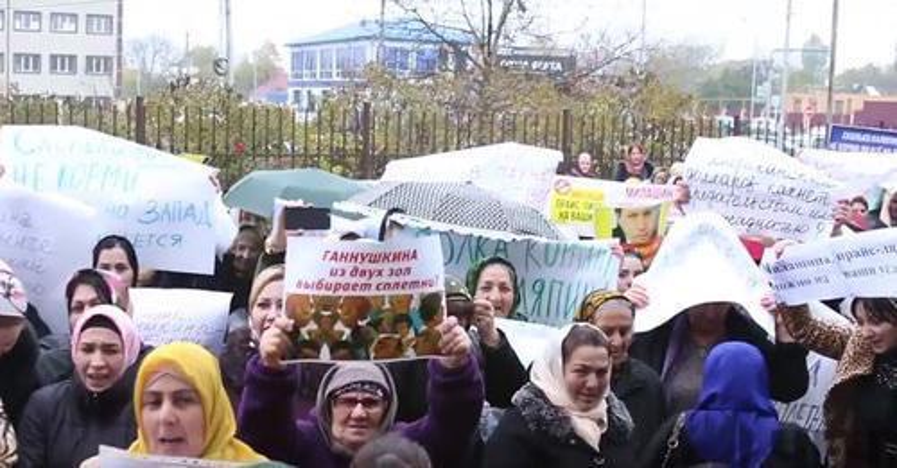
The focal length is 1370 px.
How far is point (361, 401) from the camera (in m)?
3.959
